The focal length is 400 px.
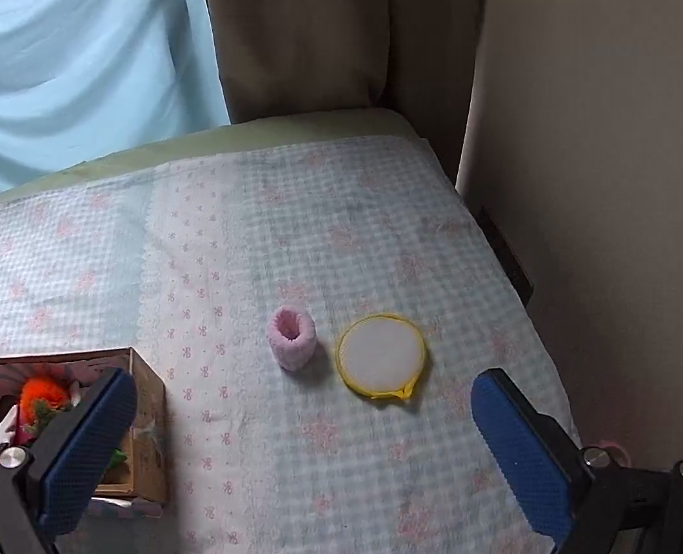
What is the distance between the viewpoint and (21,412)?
1.143 ft

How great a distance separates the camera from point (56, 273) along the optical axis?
567 mm

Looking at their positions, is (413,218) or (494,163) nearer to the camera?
(413,218)

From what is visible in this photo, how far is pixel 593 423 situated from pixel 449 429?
14.37 inches

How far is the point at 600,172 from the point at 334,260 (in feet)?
1.428

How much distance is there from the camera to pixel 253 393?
1.498 feet

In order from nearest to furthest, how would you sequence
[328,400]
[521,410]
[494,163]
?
[521,410] → [328,400] → [494,163]

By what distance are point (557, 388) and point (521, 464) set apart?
41.4 cm

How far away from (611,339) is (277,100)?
0.816 m

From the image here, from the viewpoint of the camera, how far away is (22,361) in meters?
0.366

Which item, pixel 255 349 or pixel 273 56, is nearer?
pixel 255 349

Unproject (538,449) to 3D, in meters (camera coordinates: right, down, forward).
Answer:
(0.047, 0.040, 0.077)

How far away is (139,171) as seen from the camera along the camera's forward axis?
2.338 ft

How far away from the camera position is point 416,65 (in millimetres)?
761

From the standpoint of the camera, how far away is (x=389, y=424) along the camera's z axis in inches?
16.88

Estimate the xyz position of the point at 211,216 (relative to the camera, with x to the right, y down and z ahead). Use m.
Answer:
(-0.219, -0.103, 0.635)

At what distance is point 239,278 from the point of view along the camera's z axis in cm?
56.0
